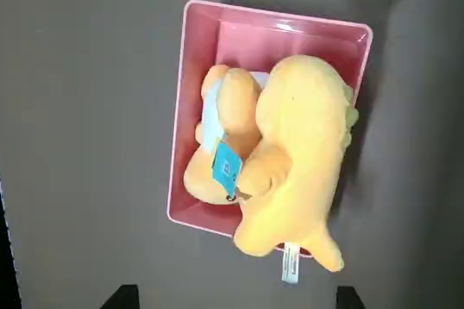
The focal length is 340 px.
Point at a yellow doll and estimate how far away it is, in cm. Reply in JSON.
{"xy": [306, 115], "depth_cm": 37.3}
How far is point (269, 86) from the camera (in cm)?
40.1
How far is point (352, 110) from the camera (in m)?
0.378
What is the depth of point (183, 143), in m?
0.517
